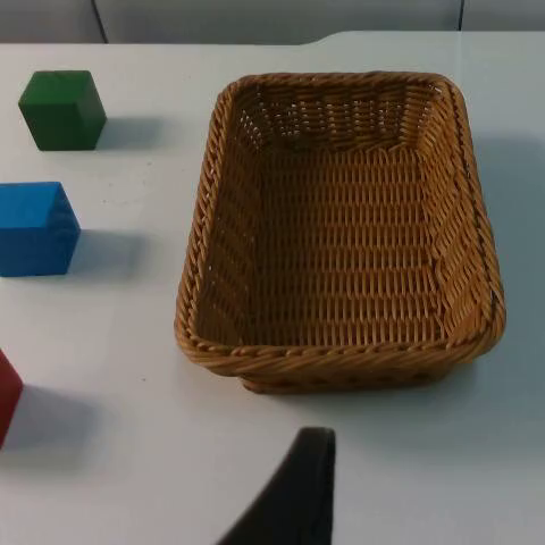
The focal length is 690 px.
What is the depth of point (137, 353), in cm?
47.5
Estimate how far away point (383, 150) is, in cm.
60.9
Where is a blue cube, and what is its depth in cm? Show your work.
Position in the image: (39, 224)
Opposite edges: (40, 183), (40, 275)
Apparent size = 275 - 183 = 92 px
Physical size ≈ 6.8 cm
Distance from the camera = focal length * physical size / apparent size = 690 * 6.8 / 92 = 51.0 cm
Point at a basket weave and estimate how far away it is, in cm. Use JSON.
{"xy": [342, 271], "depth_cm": 51.6}
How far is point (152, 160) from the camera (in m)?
0.608
